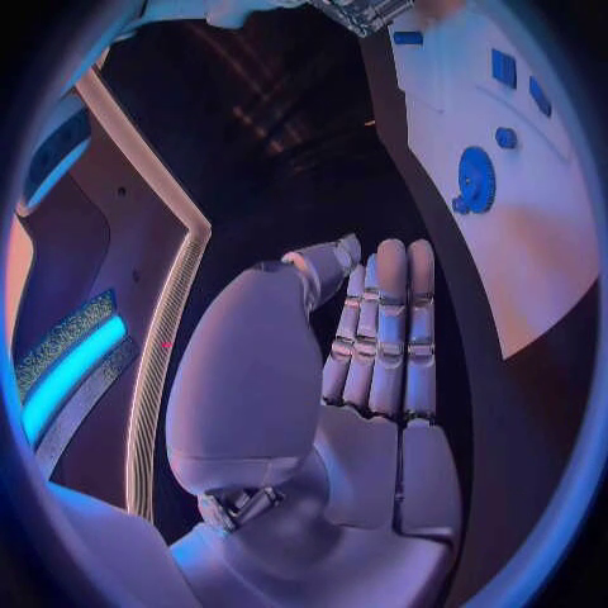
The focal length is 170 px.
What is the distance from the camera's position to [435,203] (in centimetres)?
25.0

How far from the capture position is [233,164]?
1.142 meters

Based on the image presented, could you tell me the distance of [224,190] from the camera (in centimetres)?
133.8

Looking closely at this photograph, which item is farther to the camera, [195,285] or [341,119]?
[195,285]

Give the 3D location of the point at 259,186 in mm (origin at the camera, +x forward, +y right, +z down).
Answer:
(1269, -391, -776)

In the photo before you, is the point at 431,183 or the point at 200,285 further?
the point at 200,285

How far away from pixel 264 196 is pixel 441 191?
1.255 meters

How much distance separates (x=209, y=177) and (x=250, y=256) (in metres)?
0.855

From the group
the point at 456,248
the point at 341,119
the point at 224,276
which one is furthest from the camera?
the point at 224,276

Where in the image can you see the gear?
(476,177)

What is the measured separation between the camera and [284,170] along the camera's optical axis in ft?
3.714

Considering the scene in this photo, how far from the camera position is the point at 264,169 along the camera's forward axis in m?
1.150

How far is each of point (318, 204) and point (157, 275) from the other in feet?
4.707

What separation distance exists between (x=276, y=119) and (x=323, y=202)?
58.0cm

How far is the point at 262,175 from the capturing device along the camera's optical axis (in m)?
1.187

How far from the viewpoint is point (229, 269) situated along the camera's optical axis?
115.4cm

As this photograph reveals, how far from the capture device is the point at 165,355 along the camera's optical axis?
3.981ft

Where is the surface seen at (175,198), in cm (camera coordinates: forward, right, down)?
(127.6, -127.9, -83.1)
